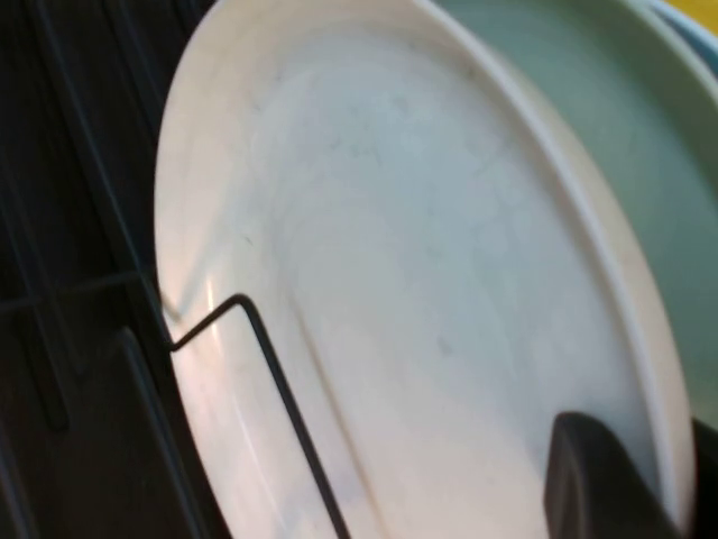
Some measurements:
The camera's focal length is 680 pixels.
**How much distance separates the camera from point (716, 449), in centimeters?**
~9.9 cm

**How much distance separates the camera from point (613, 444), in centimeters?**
~10.1 cm

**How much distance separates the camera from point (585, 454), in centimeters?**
~9.8 cm

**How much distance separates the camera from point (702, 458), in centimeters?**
~9.8 cm

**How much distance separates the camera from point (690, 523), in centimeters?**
~9.8 cm

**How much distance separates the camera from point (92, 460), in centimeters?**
~24.6 cm

